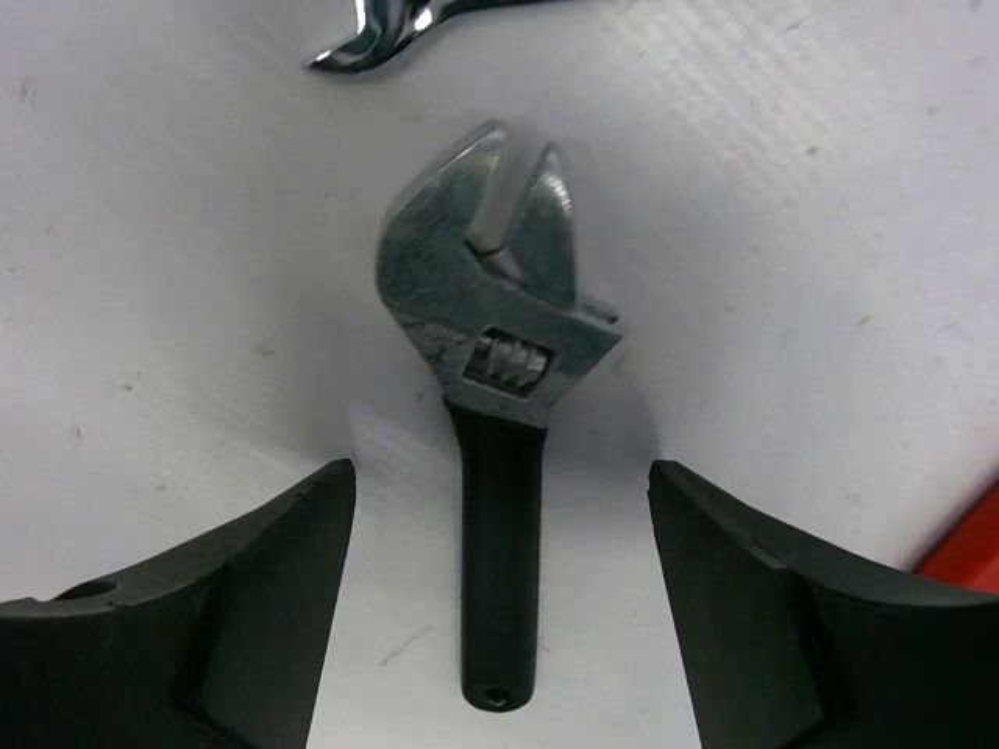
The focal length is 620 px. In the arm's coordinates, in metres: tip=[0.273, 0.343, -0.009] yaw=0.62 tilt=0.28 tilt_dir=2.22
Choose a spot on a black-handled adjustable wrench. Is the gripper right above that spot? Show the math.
Black-handled adjustable wrench: at (497, 468)
Going straight down, the gripper lands at: (498, 475)
Gap right in the picture ≈ 0.000 m
Gap up in the picture ≈ 0.001 m
Picture right, in the arm's axes = (cos(yaw), sin(yaw)) = (cos(0.62), sin(0.62)) = (0.814, 0.581)
Picture up, in the arm's axes = (-sin(yaw), cos(yaw)) = (-0.581, 0.814)
Move = gap right · picture right + gap up · picture up = 0.000 · (0.814, 0.581) + 0.001 · (-0.581, 0.814) = (-0.001, 0.001) m
New position = tip + move = (0.273, 0.343) + (-0.001, 0.001) = (0.272, 0.344) m
Distance to move = √((-0.001)² + 0.001²) = 0.001 m
Lined up (within 0.02 m)? 0.001 < 0.02, so yes
